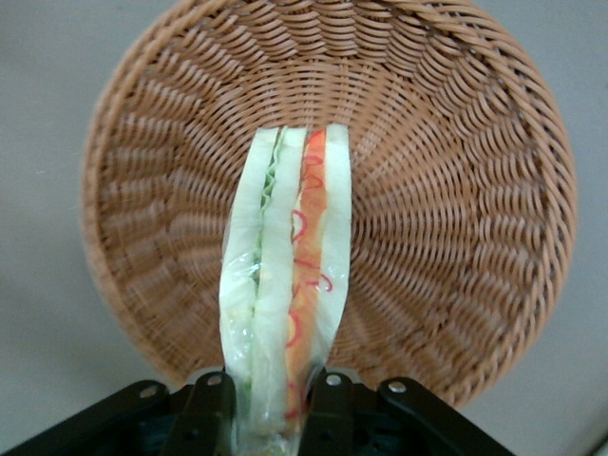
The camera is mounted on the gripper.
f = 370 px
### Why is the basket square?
The basket is actually round, not square.

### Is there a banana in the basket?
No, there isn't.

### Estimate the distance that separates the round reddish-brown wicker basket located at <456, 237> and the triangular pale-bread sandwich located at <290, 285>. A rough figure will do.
Around 143 millimeters, point to point.

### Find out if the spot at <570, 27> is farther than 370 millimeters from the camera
no

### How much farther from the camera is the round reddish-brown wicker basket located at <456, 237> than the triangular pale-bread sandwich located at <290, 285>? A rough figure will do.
About 93 millimeters.

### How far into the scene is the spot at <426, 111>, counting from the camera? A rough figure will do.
Depth: 232 millimeters.

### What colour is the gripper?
Black

